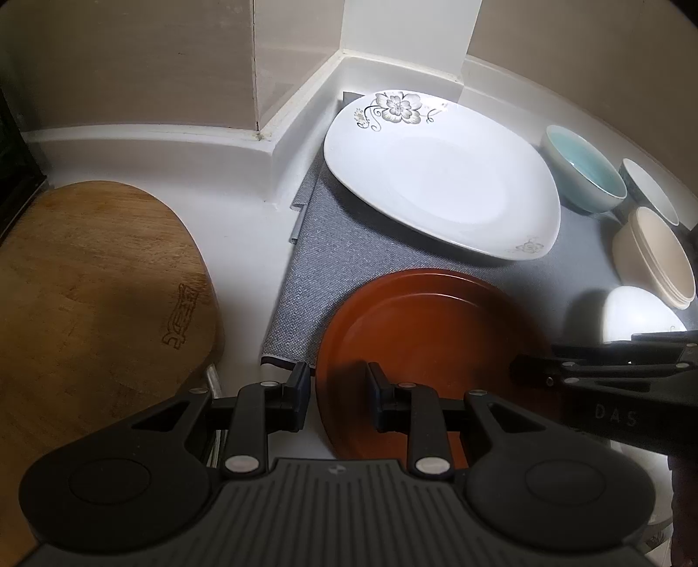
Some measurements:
1. What's the spatial distance between the wooden board located at column 96, row 284 and the brown plate located at column 419, row 349 in millimetres? Number only.
209
2. Could you tell me how far apart the spot at column 310, row 99 and the spot at column 607, row 244 really are in millimetres? Number only.
316
3. Camera-to-wooden board located at column 96, row 284 range in millimetres? Number only.
172
4. Along the viewing direction, how far away is the brown plate located at column 419, row 349 in millimetres? Number only.
176
5. Range to the spot at column 205, row 46 in millimetres? Number only.
138
6. depth from camera for the spot at column 205, row 29
Answer in millimetres. Number only.
128
